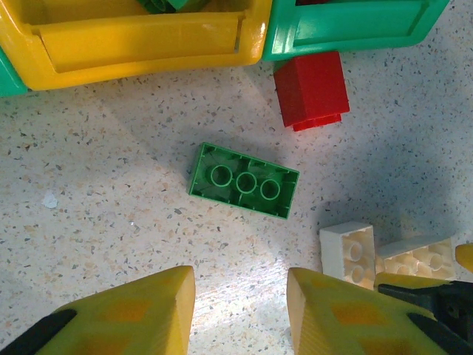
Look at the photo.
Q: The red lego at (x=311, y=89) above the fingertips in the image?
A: Yes
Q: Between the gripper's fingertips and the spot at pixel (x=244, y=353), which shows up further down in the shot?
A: The spot at pixel (x=244, y=353)
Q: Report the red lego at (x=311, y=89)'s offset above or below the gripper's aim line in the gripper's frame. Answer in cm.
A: Up 4.1 centimeters
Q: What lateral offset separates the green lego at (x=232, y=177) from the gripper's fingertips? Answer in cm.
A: Left 0.5 centimeters
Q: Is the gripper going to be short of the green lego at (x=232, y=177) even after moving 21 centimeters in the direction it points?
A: No
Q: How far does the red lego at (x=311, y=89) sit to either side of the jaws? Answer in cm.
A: Right 4.2 centimeters
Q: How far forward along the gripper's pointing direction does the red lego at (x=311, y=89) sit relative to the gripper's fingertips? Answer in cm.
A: 11.1 centimeters
